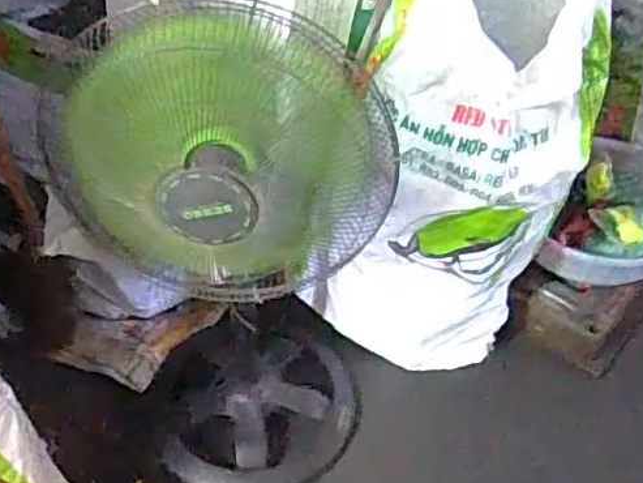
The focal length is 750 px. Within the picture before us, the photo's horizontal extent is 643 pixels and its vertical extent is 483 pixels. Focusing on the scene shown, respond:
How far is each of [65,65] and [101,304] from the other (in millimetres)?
508

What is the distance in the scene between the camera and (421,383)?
4.981ft

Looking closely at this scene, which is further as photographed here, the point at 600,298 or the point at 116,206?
the point at 600,298

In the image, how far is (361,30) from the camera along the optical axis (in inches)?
51.47

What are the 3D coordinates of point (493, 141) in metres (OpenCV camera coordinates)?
(0.255, -0.148, 1.125)

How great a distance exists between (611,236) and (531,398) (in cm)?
36.8

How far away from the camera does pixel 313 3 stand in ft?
3.709

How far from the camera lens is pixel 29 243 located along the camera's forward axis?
1582 mm

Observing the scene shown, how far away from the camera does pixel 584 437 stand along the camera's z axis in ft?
4.883

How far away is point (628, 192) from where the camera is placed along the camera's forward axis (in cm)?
169.3

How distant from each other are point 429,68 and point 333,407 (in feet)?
2.192

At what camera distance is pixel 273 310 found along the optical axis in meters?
1.481

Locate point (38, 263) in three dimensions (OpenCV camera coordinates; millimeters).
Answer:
(-600, 46, 1574)

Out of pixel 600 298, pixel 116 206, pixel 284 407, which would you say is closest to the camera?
pixel 116 206

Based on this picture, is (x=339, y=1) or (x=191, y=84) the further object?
(x=339, y=1)

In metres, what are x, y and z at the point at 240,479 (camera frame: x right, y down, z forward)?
(-0.145, 0.426, 1.338)

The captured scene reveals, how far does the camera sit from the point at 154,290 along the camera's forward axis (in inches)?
59.90

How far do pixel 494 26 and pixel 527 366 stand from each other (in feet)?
2.230

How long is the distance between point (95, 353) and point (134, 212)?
2.234 ft

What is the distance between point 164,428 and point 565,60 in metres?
0.913

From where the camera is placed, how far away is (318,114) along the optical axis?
1091mm

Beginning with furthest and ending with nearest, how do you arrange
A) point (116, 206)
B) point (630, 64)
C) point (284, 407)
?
point (630, 64)
point (284, 407)
point (116, 206)

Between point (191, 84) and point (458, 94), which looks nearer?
point (191, 84)
